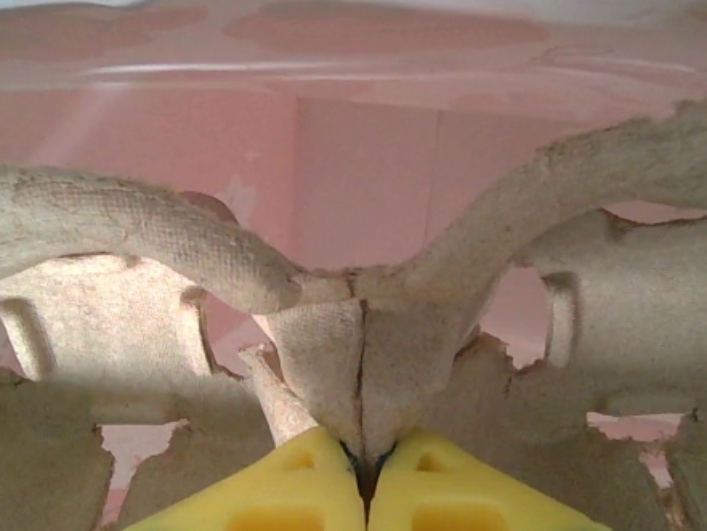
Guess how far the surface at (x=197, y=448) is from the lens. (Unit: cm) approx. 12.5 cm
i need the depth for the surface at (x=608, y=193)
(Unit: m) approx. 0.073 m
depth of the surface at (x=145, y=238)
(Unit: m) approx. 0.073 m
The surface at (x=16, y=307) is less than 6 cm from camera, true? no
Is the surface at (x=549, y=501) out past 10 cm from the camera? no
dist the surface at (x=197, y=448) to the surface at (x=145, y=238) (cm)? approx. 6.5 cm
